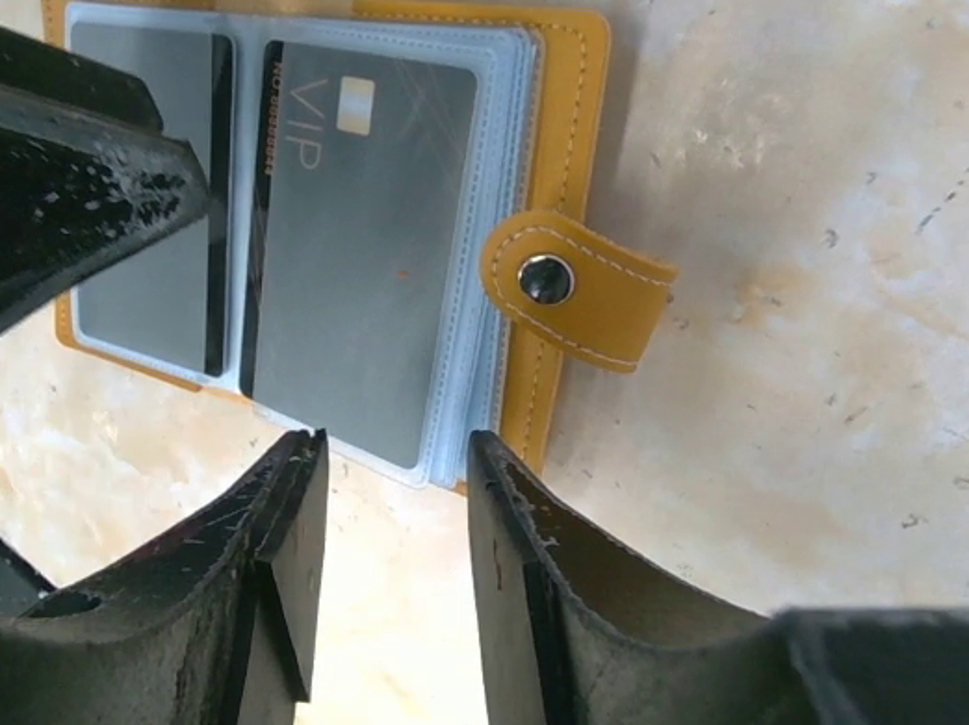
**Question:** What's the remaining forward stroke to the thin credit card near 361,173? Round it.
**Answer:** 5 cm

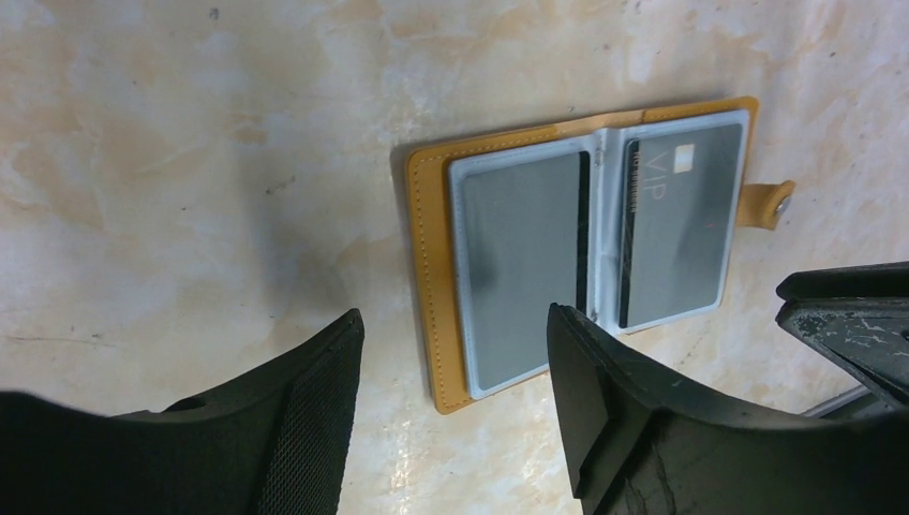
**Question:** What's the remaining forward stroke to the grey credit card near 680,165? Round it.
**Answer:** 7 cm

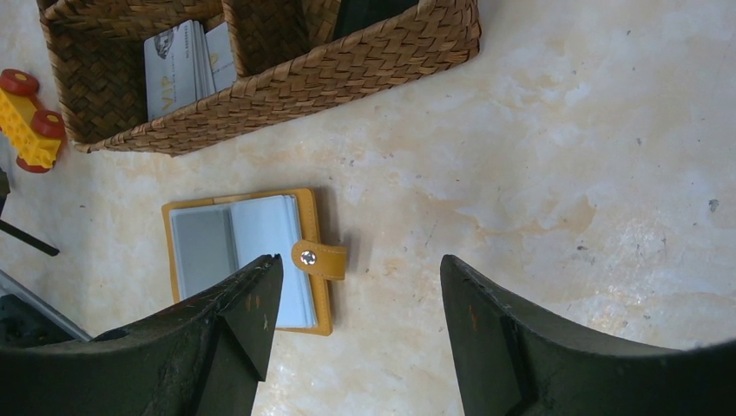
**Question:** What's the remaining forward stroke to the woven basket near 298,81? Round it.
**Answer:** 9 cm

